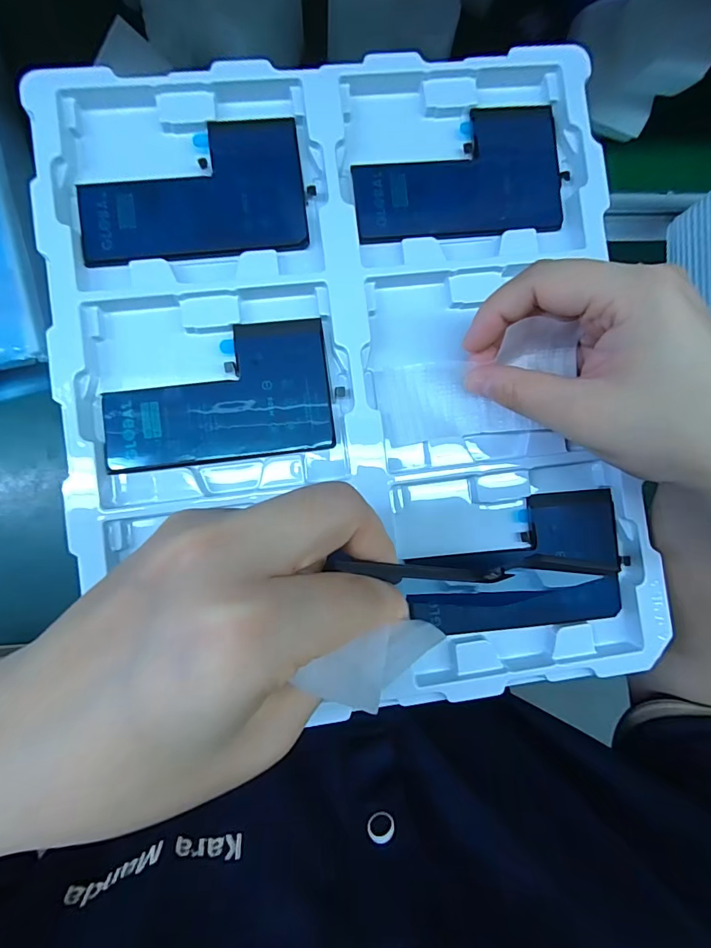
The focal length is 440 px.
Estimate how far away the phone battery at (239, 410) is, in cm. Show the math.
Opposite edges: (102, 410), (329, 382)
Physical size ≈ 11.1 cm
Size in the image = √((329 - 102)² + (410 - 382)²) = 229 px
Depth = focal length · physical size / size in the image = 440 · 11.1 / 229 = 21.3 cm
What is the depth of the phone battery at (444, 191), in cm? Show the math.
Opposite edges: (352, 182), (559, 167)
Physical size ≈ 10.8 cm
Size in the image = √((559 - 352)² + (182 - 167)²) = 208 px
Depth = focal length · physical size / size in the image = 440 · 10.8 / 208 = 22.8 cm
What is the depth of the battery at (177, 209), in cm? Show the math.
Opposite edges: (77, 203), (303, 184)
Physical size ≈ 11.2 cm
Size in the image = √((303 - 77)² + (203 - 184)²) = 227 px
Depth = focal length · physical size / size in the image = 440 · 11.2 / 227 = 21.7 cm
